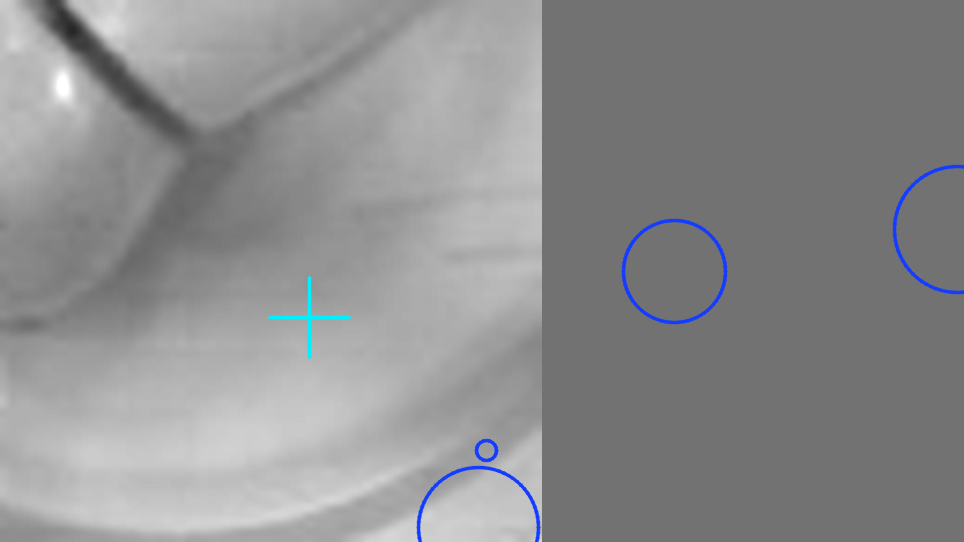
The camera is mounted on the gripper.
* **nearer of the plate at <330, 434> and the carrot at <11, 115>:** The carrot.
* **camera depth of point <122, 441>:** 124 mm.
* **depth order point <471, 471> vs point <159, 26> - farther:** Point <471, 471>.
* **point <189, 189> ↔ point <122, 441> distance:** 30 mm.
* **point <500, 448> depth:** 116 mm.
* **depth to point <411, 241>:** 118 mm.
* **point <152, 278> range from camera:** 119 mm.
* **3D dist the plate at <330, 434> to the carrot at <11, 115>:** 57 mm.
